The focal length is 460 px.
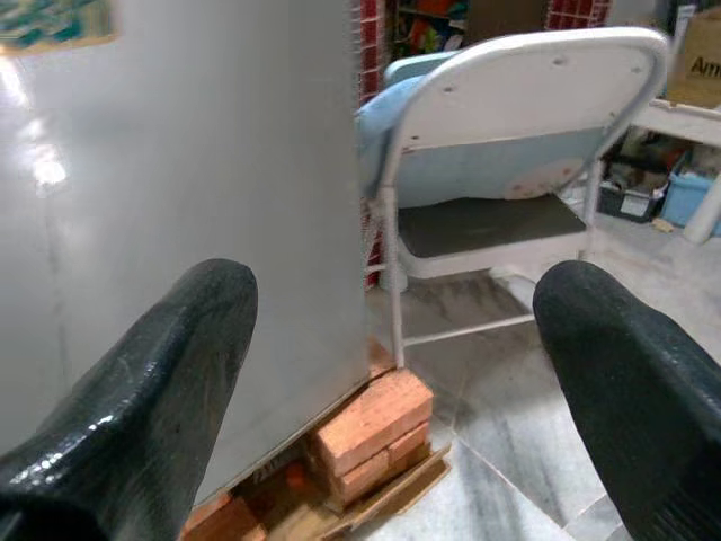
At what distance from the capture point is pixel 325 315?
24.47 inches

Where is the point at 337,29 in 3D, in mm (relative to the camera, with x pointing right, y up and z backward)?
(-24, 234, -447)

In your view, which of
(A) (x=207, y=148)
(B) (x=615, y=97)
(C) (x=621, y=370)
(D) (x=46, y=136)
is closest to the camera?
(C) (x=621, y=370)

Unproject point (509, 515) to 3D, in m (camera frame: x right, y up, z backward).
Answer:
(0.260, -0.437, -0.799)

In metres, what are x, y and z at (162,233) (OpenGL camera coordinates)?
(-0.180, 0.030, -0.410)

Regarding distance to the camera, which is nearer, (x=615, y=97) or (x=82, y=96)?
(x=82, y=96)

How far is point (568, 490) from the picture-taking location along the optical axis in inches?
32.57

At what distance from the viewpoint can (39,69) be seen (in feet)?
0.99

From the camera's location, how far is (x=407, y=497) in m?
0.82

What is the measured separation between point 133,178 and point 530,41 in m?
0.47

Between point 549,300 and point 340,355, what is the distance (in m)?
0.61

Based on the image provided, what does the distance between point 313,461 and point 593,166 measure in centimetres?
74.0

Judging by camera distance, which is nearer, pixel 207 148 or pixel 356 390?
pixel 207 148

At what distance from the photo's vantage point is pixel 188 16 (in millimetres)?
348

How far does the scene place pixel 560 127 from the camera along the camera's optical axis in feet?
2.34

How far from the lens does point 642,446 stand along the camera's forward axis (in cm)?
6.9

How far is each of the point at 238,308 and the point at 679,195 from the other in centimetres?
165.6

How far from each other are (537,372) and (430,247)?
45.3 cm

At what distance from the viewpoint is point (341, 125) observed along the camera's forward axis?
0.50m

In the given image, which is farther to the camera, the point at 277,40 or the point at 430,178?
the point at 430,178

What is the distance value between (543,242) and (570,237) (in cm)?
5.5

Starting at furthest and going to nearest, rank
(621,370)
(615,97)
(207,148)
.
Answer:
(615,97) → (207,148) → (621,370)

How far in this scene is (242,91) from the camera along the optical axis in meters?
0.41
